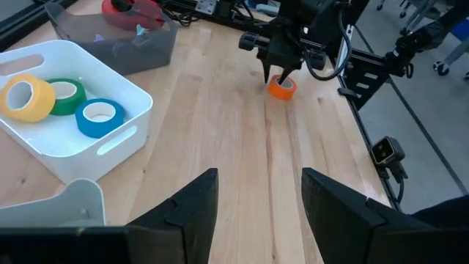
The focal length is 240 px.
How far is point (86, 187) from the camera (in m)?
0.23
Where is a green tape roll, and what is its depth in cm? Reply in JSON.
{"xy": [70, 95], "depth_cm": 35.3}
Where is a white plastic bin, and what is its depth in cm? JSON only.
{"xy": [77, 156], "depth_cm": 25.4}
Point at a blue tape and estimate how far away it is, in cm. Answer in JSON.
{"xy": [95, 129], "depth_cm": 33.5}
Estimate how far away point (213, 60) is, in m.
0.57
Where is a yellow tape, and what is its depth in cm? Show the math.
Position in the image: (26, 94)
Endpoints: (21, 120), (32, 76)
Size in pixels = sqrt((32 - 21)**2 + (120 - 76)**2) = 45 px
Actual size ~ 6.2 cm
Depth = focal length * actual size / size in pixels = 240 * 6.2 / 45 = 33.1 cm
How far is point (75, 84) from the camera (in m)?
0.37
